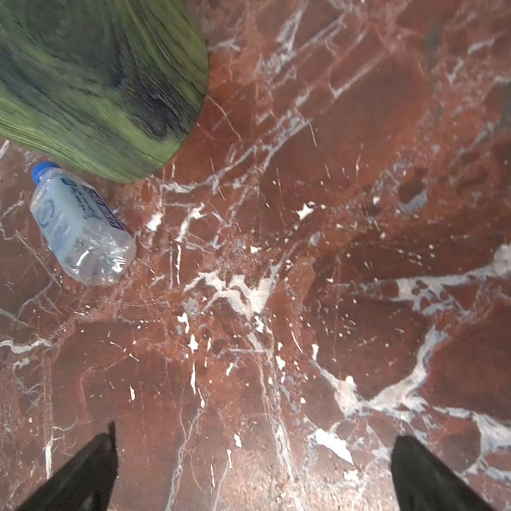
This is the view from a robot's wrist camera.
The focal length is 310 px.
**Question:** For alignment with the wavy green bin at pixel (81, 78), what lateral step should the arm take?
**Answer:** 11.5 cm to the left

**Question:** With respect to the gripper, is the blue-labelled bottle located on the left or on the right?
**Answer:** Left

**Question:** Up or down, and how much, to bring the fingers in line with the wavy green bin in the wrist camera picture?
**Answer:** 10.6 cm up

**Question:** How far in the gripper's pointing direction does the blue-labelled bottle lie beyond the fingertips?
**Answer:** 19.5 cm

